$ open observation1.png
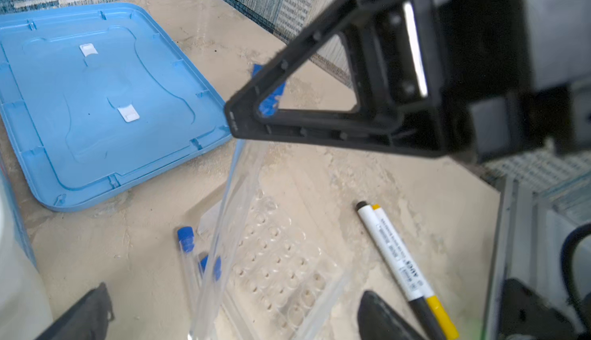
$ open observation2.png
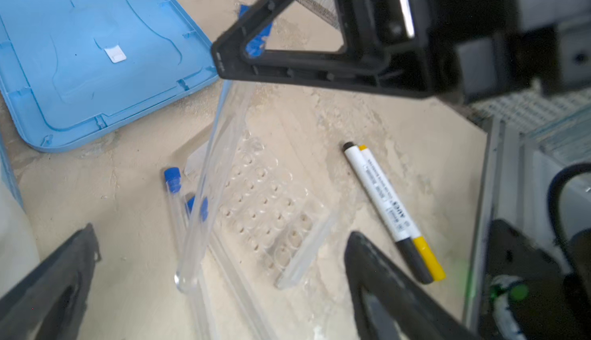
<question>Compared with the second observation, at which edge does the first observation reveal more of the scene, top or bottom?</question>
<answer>top</answer>
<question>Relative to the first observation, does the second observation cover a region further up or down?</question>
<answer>down</answer>
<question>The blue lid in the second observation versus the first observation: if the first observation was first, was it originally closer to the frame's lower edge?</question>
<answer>yes</answer>
